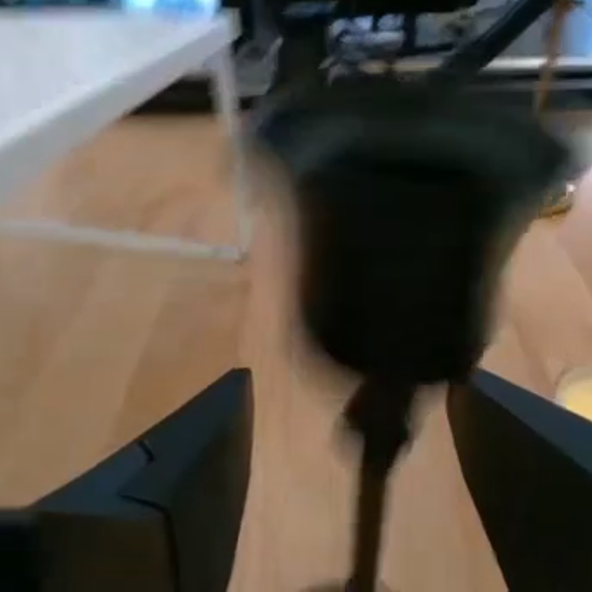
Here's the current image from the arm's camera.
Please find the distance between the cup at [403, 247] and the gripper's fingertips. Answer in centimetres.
4.2 cm
